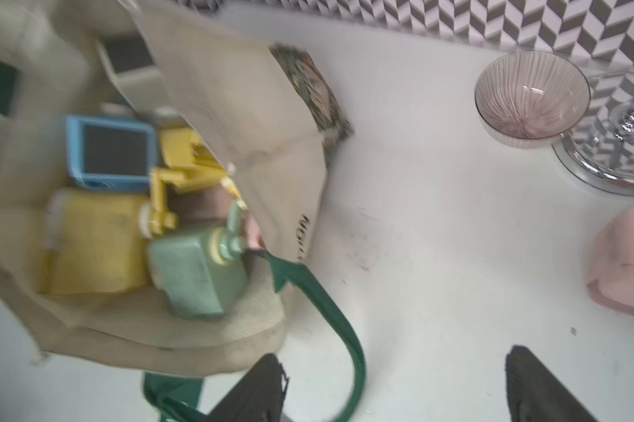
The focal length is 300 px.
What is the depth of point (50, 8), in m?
0.244
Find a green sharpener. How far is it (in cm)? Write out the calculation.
Pixel: (196, 257)
Opposite edges: (188, 227), (228, 309)
Span in pixels = sqrt((228 - 188)**2 + (309 - 227)**2) = 91 px
Physical span ~ 8.8 cm
Depth = focal length * physical span / span in pixels = 300 * 8.8 / 91 = 29.0 cm
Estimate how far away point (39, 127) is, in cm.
26.5
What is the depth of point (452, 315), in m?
0.304
